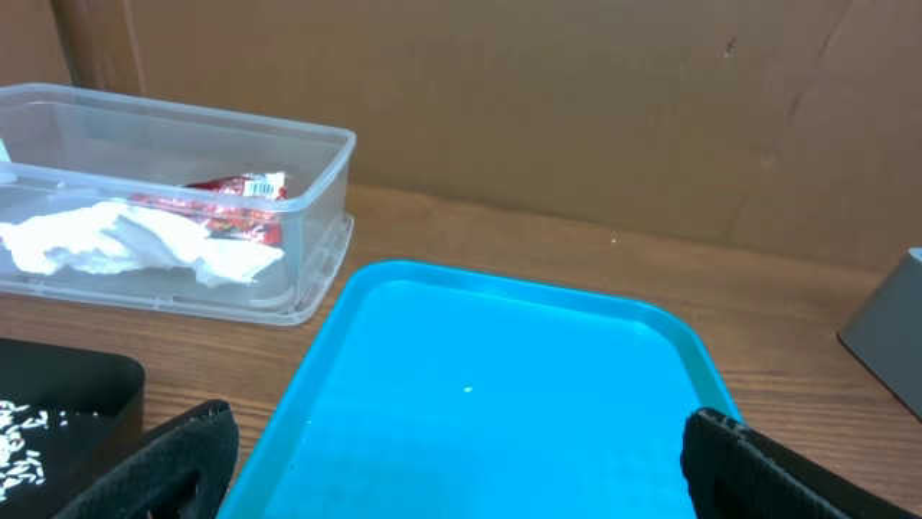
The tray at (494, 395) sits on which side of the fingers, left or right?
right
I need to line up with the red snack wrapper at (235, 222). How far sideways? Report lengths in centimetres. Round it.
left 16 centimetres
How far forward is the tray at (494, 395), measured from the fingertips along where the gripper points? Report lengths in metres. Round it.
roughly 0.18 metres
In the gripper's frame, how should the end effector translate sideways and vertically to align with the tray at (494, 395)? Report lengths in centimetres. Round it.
right 2 centimetres, down 16 centimetres
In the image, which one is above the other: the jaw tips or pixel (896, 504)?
the jaw tips
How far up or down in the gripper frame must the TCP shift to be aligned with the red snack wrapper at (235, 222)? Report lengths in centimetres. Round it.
down 4 centimetres
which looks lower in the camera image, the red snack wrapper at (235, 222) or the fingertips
the fingertips
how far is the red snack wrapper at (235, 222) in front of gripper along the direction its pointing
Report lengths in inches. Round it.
roughly 9 inches
